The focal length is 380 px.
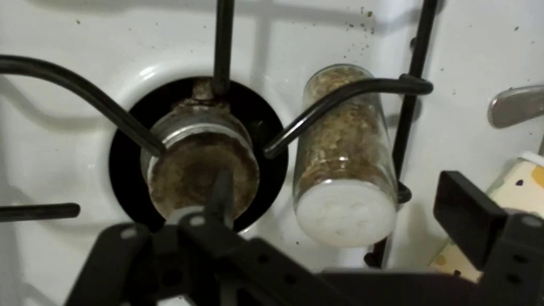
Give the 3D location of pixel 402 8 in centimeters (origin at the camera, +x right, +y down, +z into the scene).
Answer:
(7.2, -8.0, 21.3)

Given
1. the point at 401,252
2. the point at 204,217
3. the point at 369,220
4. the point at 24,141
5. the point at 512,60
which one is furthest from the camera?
the point at 401,252

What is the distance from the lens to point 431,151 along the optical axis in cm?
23.1

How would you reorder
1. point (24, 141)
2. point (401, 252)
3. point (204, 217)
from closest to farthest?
1. point (204, 217)
2. point (24, 141)
3. point (401, 252)

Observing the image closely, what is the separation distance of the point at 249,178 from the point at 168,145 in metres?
0.047

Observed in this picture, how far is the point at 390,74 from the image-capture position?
223mm

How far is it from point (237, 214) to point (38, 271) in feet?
0.380

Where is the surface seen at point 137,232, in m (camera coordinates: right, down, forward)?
(-0.038, 0.022, 0.107)

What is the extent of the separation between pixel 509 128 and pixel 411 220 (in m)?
0.082

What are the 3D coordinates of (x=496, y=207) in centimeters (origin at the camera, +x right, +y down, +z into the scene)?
(7.4, 1.8, 12.9)

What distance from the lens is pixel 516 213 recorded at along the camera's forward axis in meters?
0.123

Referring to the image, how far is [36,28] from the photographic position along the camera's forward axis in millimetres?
174

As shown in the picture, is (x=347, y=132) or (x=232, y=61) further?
(x=232, y=61)

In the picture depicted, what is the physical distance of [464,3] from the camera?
0.671 ft

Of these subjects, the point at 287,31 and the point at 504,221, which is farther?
the point at 287,31

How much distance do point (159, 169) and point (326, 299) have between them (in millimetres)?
137

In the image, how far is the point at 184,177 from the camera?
0.654 ft

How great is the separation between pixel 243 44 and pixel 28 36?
10.2cm

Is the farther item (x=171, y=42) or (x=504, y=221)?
(x=171, y=42)

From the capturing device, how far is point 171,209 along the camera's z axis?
20.3cm

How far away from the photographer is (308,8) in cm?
20.5

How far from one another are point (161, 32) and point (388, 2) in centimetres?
12.4

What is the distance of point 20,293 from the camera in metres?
0.215
